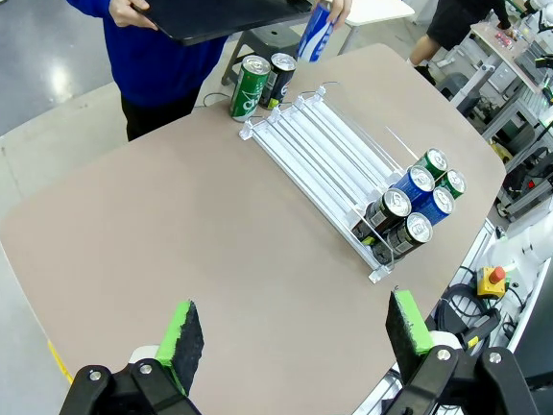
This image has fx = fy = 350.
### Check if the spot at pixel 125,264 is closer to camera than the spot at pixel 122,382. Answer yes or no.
no

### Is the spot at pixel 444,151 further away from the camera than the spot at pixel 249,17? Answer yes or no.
yes

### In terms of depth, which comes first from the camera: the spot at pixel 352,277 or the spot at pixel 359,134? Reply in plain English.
The spot at pixel 352,277 is closer.

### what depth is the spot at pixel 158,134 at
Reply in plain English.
23.8 in from the camera.

